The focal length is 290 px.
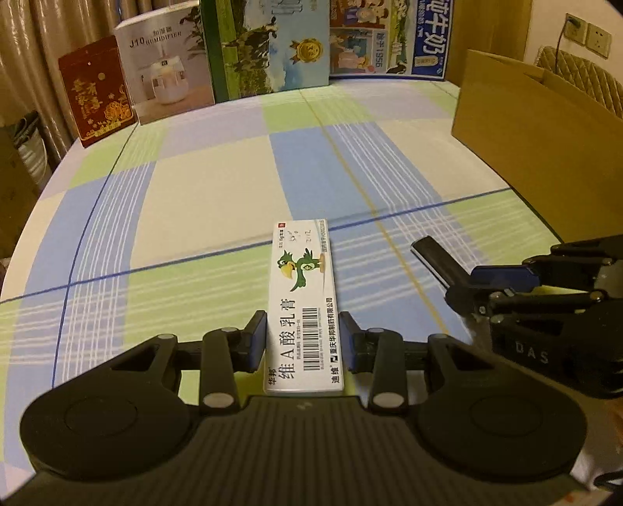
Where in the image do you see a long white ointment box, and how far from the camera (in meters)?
(304, 304), 0.171 meters

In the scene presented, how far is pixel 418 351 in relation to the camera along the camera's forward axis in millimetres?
92

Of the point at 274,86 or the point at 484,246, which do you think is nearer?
the point at 484,246

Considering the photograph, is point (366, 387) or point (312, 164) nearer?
point (366, 387)

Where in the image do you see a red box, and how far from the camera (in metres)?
(97, 90), 0.328 metres

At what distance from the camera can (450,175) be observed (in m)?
0.28

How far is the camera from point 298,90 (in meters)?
0.45

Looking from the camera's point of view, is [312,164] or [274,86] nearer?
[312,164]

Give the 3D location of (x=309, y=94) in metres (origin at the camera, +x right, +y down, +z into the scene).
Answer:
(0.009, -0.253, 0.437)

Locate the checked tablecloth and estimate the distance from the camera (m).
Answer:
(203, 195), 0.272 m

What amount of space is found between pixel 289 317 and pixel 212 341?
0.253ft

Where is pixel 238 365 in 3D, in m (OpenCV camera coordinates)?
(-0.026, 0.046, 0.104)

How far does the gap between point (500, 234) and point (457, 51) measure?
25.56 inches

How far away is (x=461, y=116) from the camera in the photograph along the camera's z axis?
1.028 feet

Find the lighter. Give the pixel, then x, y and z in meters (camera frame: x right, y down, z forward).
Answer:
(436, 259), at (0.101, 0.009, 0.207)

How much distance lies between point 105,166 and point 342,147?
12.62 inches

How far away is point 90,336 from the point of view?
173 millimetres

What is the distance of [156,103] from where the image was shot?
0.39 meters

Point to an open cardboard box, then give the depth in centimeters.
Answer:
(541, 152), 21.2 centimeters

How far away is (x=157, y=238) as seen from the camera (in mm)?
236

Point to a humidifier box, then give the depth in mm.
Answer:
(168, 66), 348 mm

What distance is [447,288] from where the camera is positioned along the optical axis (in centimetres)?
19.3

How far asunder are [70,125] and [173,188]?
4.375 ft
